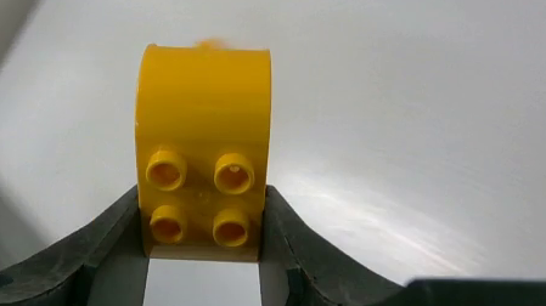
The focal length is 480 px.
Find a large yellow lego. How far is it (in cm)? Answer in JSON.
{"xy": [204, 95], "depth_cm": 11.4}
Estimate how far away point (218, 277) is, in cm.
40.6
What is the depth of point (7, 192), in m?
0.635
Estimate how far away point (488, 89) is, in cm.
34.1
